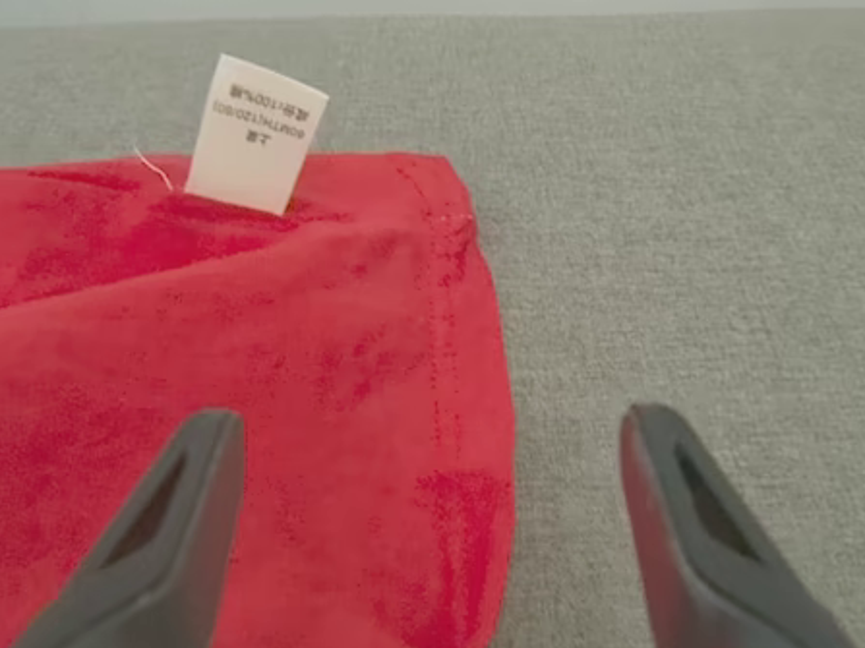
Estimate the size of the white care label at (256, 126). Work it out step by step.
Physical span ≈ 3.3 cm
Endpoints: (231, 203), (274, 74)
Span in the image = √((274 - 231)² + (203 - 74)²) = 136 px
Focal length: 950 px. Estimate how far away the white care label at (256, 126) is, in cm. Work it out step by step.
Depth = focal length × physical span / span in the image = 950 × 3.3 / 136 = 23.1 cm
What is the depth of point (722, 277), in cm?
24.2
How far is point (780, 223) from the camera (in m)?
0.258
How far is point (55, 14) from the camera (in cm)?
49.7
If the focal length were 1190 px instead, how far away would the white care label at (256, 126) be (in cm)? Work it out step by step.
Depth = focal length × physical span / span in the image = 1190 × 3.3 / 136 = 28.9 cm
